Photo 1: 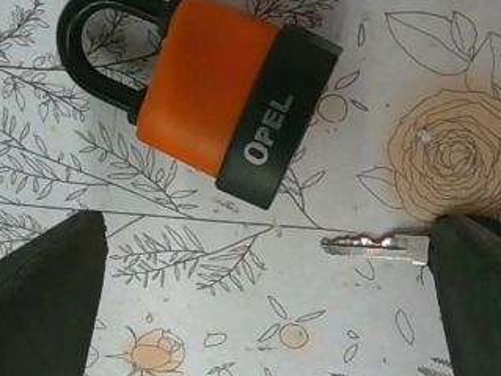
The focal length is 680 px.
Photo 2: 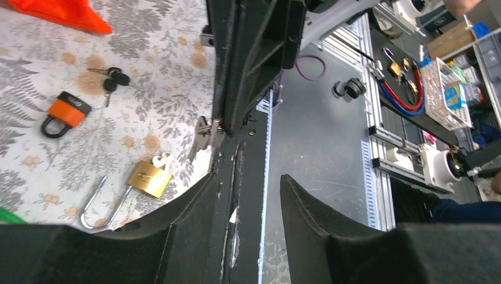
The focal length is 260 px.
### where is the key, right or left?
left

